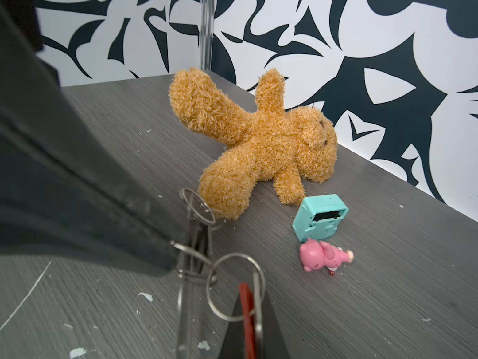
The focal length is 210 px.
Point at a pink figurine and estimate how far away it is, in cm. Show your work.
Position in the image: (318, 254)
Opposite edges: (299, 252), (342, 263)
Size in the image = √((342 − 299)² + (263 − 252)²) = 44 px
Physical size ≈ 5.6 cm
Depth = focal length × physical size / size in the image = 210 × 5.6 / 44 = 26.7 cm
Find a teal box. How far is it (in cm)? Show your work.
Position in the image: (322, 211)
Opposite edges: (294, 221), (347, 213)
Size in the image = √((347 − 294)² + (221 − 213)²) = 54 px
Physical size ≈ 7.6 cm
Depth = focal length × physical size / size in the image = 210 × 7.6 / 54 = 29.6 cm
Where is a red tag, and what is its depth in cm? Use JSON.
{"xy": [246, 298], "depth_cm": 8.0}
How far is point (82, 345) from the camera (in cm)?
18.0
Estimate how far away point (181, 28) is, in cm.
68.0
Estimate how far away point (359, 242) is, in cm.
32.7
